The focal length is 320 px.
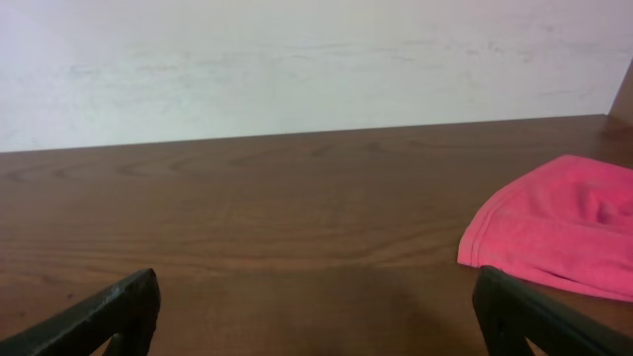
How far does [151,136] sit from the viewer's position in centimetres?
60.9

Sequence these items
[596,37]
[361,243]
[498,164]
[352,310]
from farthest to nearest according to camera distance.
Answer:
[596,37], [498,164], [361,243], [352,310]

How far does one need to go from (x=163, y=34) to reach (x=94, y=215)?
0.987 feet

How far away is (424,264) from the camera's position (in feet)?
1.040

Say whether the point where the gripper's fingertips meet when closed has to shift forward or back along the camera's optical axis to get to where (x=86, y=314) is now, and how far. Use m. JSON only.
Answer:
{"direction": "back", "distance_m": 0.027}

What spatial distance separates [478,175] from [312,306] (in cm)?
30.4

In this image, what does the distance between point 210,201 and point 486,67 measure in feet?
1.600

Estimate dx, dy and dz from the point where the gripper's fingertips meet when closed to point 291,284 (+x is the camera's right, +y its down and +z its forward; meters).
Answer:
(-0.021, 0.068, 0.212)

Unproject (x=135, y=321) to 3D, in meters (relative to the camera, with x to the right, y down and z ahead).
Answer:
(-0.047, 0.039, 0.085)

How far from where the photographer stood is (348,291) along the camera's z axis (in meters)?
0.296

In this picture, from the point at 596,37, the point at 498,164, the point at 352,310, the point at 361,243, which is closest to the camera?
the point at 352,310

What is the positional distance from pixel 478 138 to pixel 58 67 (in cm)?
72.7

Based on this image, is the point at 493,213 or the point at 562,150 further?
the point at 562,150

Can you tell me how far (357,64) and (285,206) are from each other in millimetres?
273

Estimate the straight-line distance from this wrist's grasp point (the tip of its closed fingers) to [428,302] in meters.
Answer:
0.224

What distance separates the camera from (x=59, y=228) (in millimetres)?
404

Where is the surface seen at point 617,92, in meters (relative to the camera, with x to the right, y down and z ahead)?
(0.532, -0.147, 0.557)

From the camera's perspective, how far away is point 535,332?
0.068 meters

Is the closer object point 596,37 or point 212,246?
point 212,246

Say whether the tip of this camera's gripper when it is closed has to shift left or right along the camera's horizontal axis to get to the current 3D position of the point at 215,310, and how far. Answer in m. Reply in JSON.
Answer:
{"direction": "left", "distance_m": 0.088}

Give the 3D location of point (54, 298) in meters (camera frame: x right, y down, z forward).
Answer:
(-0.253, 0.119, 0.310)

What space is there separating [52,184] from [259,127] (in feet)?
1.123

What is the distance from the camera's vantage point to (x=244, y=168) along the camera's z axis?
0.506 m

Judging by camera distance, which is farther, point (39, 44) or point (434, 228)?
point (39, 44)

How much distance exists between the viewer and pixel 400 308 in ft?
0.910

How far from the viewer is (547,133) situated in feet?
1.731

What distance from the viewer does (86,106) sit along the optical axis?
582mm
